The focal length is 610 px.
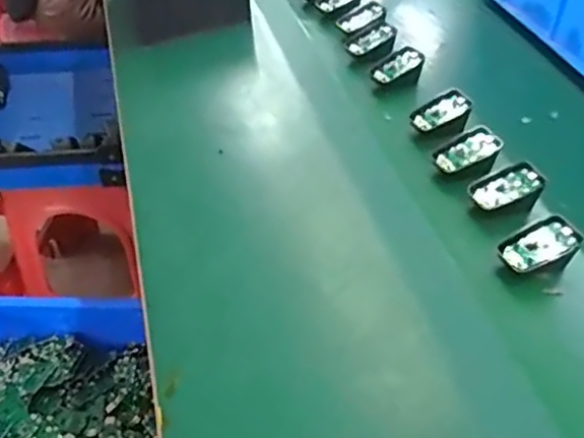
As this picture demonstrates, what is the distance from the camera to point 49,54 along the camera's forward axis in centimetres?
146.6

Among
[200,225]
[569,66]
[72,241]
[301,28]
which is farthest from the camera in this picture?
[72,241]

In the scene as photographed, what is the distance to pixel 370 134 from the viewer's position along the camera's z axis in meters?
0.793

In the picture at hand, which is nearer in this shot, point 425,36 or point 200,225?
point 200,225

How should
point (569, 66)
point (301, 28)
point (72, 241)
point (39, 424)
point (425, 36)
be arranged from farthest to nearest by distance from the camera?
1. point (72, 241)
2. point (425, 36)
3. point (301, 28)
4. point (569, 66)
5. point (39, 424)

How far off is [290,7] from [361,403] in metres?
0.753

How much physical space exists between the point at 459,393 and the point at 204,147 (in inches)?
16.41

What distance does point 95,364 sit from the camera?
2.941 ft

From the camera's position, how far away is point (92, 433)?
0.811 meters

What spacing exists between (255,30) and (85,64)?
675 mm

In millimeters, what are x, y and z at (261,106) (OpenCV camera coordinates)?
(-43, -148, 840)

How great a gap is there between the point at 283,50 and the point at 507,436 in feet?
2.186

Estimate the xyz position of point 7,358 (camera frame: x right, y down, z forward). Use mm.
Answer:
(-431, 210, 880)

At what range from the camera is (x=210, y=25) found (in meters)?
1.006

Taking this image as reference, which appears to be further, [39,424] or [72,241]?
[72,241]

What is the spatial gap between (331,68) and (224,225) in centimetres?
38.0

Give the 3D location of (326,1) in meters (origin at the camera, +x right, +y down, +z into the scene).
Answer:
(0.052, -0.347, 1.039)

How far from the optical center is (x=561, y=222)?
592mm

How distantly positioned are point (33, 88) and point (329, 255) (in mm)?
1055

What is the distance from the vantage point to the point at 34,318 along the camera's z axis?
930 mm

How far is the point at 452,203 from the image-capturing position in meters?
0.680

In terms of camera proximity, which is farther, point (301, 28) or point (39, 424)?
point (301, 28)

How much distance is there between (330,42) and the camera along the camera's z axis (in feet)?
3.234
